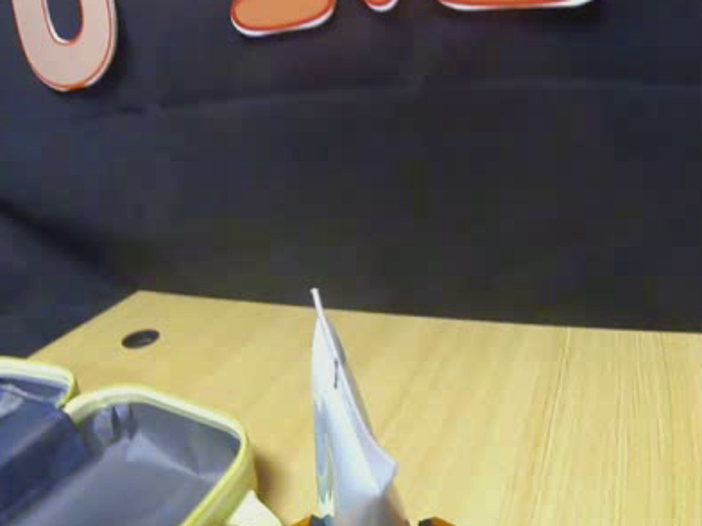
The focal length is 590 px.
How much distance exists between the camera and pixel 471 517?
0.377 m

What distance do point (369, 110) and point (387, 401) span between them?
1.043ft

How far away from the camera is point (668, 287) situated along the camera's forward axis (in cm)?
51.8

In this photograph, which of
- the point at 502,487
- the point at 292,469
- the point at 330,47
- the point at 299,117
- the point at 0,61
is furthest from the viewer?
the point at 0,61

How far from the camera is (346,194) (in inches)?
23.80

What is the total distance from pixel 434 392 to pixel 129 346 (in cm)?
40.8

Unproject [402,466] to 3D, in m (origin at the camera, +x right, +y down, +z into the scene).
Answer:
(0.041, 0.189, 0.445)

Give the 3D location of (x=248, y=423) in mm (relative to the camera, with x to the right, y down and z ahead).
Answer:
(-99, 174, 527)

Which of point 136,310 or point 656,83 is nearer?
point 656,83

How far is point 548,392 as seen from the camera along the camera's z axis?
50.5 centimetres

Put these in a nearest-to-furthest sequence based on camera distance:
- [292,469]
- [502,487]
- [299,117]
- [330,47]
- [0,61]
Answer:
1. [502,487]
2. [292,469]
3. [330,47]
4. [299,117]
5. [0,61]

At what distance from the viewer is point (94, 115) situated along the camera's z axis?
2.220 feet

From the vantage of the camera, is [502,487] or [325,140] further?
[325,140]

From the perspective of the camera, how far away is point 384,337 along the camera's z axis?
64.2cm

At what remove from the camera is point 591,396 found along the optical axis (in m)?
0.487

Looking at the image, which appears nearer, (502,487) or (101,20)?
(502,487)

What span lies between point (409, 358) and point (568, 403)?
0.587 ft

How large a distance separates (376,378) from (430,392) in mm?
61

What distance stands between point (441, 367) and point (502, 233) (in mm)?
165

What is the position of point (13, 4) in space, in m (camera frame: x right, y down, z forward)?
(-0.487, -0.425, 0.647)

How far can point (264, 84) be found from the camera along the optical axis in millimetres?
567

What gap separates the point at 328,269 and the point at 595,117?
0.356 m

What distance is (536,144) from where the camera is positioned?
0.493 meters
